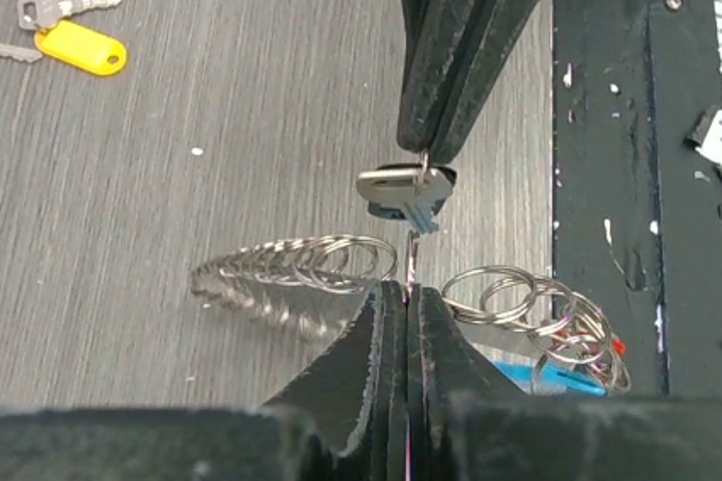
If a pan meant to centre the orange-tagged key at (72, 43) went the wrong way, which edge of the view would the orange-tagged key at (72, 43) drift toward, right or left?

left

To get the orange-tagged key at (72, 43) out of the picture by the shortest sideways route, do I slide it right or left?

left

